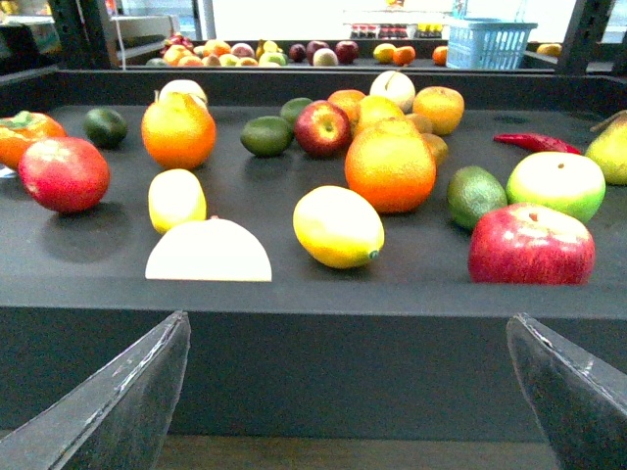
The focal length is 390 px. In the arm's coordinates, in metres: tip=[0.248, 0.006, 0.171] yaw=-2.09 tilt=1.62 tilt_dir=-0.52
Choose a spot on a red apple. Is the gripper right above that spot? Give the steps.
Red apple: pixel (530, 246)
Spot straight below the gripper: below the image
Gap right in the image ≈ 0.132 m
Gap up in the image ≈ 0.144 m
Image right, in the arm's axes = (cos(yaw), sin(yaw)) = (cos(-2.09), sin(-2.09)) = (-0.496, -0.868)
Image up, in the arm's axes = (-sin(yaw), cos(yaw)) = (0.868, -0.496)
Move = gap right * image right + gap up * image up = 0.132 * (-0.496, -0.868) + 0.144 * (0.868, -0.496) = (0.060, -0.186) m
Goal = tip + move = (0.248, 0.006) + (0.060, -0.186) = (0.308, -0.180) m
Length of the move = sqrt(0.060^2 + (-0.186)^2) = 0.195 m
Lined up (within 0.02 m)? 0.195 >= 0.02, so no
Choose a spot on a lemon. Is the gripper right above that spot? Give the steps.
Lemon: pixel (338, 225)
Spot straight below the gripper: below the image
Gap right in the image ≈ 0.009 m
Gap up in the image ≈ 0.200 m
Image right, in the arm's axes = (cos(yaw), sin(yaw)) = (cos(-2.09), sin(-2.09)) = (-0.496, -0.868)
Image up, in the arm's axes = (-sin(yaw), cos(yaw)) = (0.868, -0.496)
Move = gap right * image right + gap up * image up = 0.009 * (-0.496, -0.868) + 0.200 * (0.868, -0.496) = (0.169, -0.107) m
Goal = tip + move = (0.248, 0.006) + (0.169, -0.107) = (0.417, -0.101) m
Length of the move = sqrt(0.169^2 + (-0.107)^2) = 0.200 m
Lined up (within 0.02 m)? 0.200 >= 0.02, so no
